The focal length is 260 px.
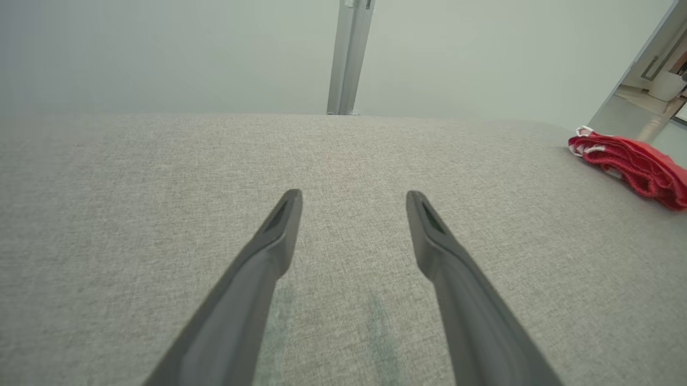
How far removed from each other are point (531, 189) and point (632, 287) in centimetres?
10.7

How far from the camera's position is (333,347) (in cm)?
11.8

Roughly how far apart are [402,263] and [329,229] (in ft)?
0.165

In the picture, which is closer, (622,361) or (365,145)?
(622,361)

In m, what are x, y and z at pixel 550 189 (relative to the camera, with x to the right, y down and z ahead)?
(0.211, 0.006, 0.261)

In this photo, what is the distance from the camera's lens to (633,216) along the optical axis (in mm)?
256

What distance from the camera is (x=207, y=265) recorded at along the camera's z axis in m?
0.137

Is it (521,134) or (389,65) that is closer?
(521,134)

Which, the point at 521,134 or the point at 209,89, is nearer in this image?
the point at 521,134

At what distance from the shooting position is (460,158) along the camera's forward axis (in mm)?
279

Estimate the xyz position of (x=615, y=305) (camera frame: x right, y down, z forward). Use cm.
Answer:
(18.1, 8.1, 16.3)

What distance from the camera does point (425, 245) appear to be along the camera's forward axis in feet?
0.262

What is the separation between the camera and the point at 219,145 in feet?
0.750

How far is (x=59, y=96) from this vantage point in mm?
459

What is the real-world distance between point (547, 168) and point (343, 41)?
456 mm

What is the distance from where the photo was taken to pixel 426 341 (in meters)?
0.127

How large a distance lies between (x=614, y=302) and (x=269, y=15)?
604 mm
